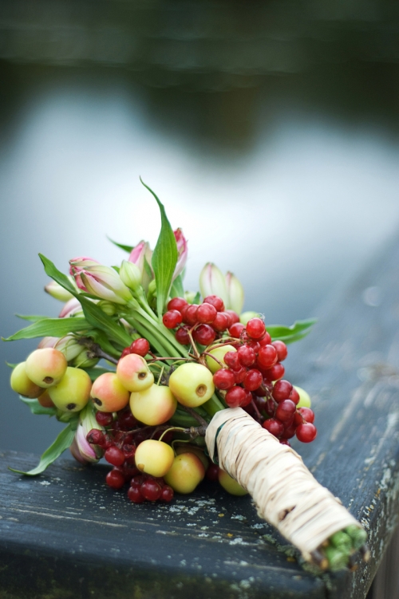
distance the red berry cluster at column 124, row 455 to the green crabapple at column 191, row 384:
2.3 inches
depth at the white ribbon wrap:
17.2 inches
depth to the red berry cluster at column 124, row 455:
19.8 inches
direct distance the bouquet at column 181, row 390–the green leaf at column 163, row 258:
3.1 inches
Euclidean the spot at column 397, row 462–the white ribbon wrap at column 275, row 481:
5.9 inches
